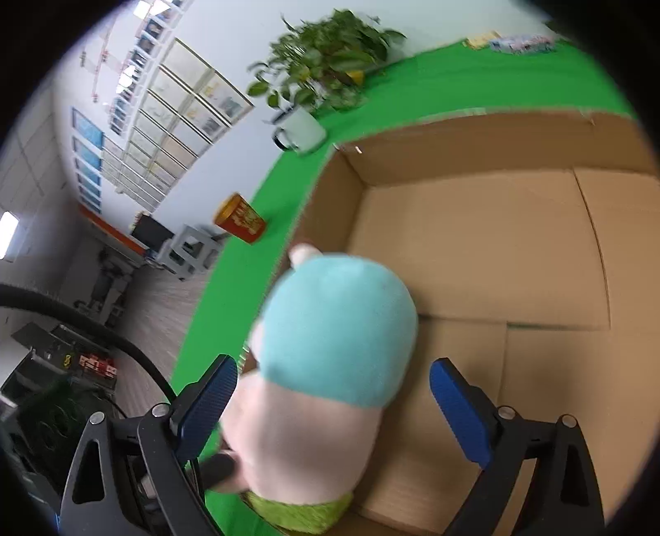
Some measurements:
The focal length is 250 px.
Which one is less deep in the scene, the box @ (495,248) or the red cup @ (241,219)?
The box is closer.
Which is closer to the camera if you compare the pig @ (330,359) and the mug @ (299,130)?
The pig, I think.
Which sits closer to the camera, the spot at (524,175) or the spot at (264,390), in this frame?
the spot at (264,390)
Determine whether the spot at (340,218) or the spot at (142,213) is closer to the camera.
The spot at (340,218) is closer.
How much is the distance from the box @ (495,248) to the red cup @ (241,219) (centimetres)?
I'd say 36.6 centimeters.
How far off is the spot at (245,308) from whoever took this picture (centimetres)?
I'd estimate 35.0 centimeters.
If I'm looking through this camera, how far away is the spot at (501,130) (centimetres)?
The depth is 15.3 centimeters.
